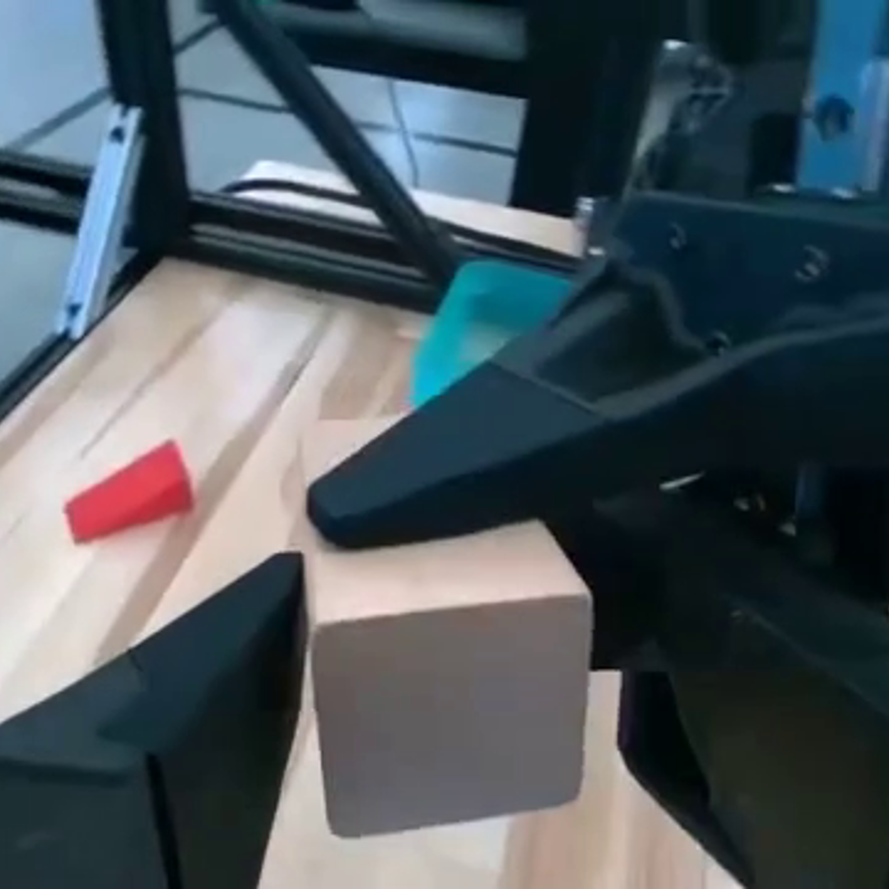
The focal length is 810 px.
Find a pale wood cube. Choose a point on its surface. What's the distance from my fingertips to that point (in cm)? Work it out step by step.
Where the fingertips would meet: at (485, 586), depth ≈ 10.9 cm
Pale wood cube: at (448, 667), depth ≈ 8.9 cm
Forward = object depth - fingertip depth = 8.9 - 10.9 = -2.0 cm
Right of the fingertips ≈ -0.6 cm
Down from the fingertips ≈ 0.6 cm
Straight-line distance = √(forward² + right² + down²) = √((-2.0)² + (-0.6)² + 0.6²) = 2.2 cm
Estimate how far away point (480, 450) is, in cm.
9.9
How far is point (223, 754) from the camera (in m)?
0.072
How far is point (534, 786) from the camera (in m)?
0.099
